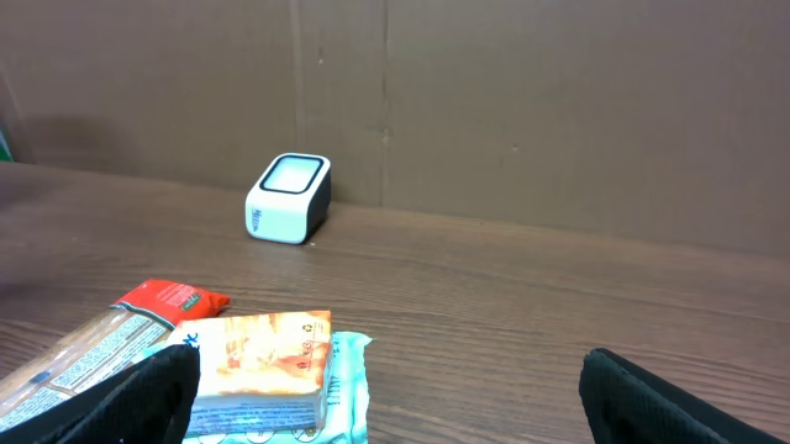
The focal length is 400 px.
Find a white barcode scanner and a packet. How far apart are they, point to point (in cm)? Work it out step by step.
White barcode scanner: at (289, 196), depth ≈ 52.2 cm
Packet: at (96, 349), depth ≈ 30.5 cm
Gap in the image plane ≈ 16.1 cm
Depth gap = 52.2 − 30.5 = 21.7 cm
Straight-line distance = √(gap in the image plane² + depth gap²) = √(16.1² + 21.7²) = 27.0 cm
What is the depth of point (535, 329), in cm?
39.2
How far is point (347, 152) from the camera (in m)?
0.64
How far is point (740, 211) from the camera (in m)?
0.53
